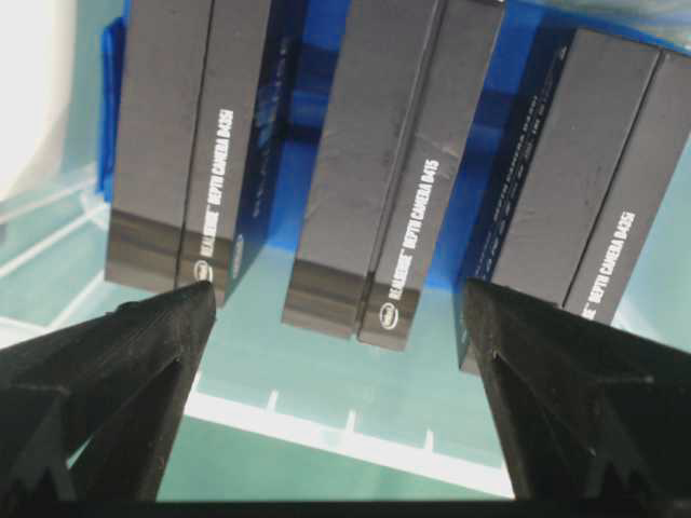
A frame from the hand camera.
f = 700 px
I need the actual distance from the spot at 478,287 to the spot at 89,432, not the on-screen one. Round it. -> 8 cm.
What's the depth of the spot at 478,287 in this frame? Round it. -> 15 cm.
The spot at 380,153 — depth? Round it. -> 27 cm.
